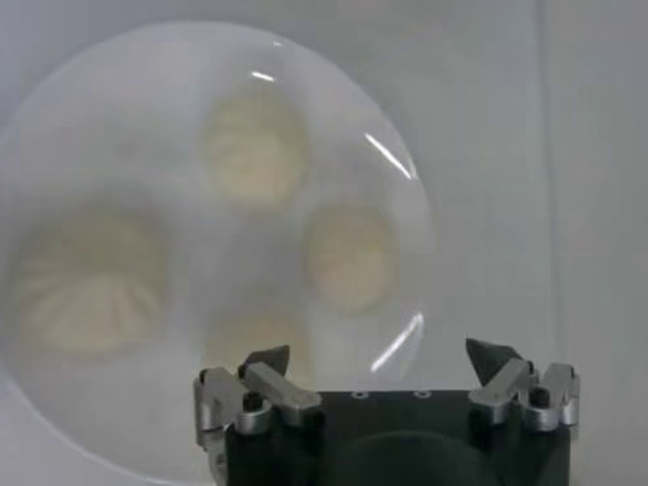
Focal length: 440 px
(1) What is the depth value of the spot at column 407, row 358?
Solution: It's roughly 379 mm from the lens.
(2) If I'm looking through this camera, how far away is the spot at column 573, row 208?
Solution: It's about 474 mm away.
(3) At what distance from the camera does the spot at column 548, row 466 appear?
Solution: Somewhere near 126 mm.
(4) How far does the camera sit from the spot at column 467, row 217?
Solution: 432 mm.
(5) How far does the spot at column 508, row 202 lie from the point of view of this shot?
Solution: The spot at column 508, row 202 sits about 463 mm away.
(6) What's the depth to the spot at column 376, row 332?
Solution: It's 367 mm away.
(7) The spot at column 71, row 260 is how far from the camera?
Solution: Maybe 278 mm.
(8) Based on this photo, what's the distance between the spot at column 71, row 260 and the spot at column 376, row 332?
Solution: Close to 227 mm.
